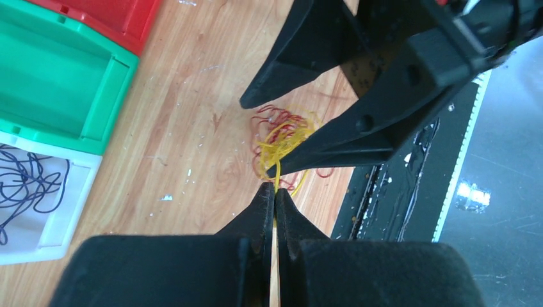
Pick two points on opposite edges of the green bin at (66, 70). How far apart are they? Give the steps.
Real size ≈ 12.0 cm
Edge pixels: (29, 139), (73, 20)
Size in the image = √((73 - 29)² + (139 - 20)²) = 127 px
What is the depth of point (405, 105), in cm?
10.9
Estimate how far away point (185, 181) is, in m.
0.355
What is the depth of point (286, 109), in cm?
37.9
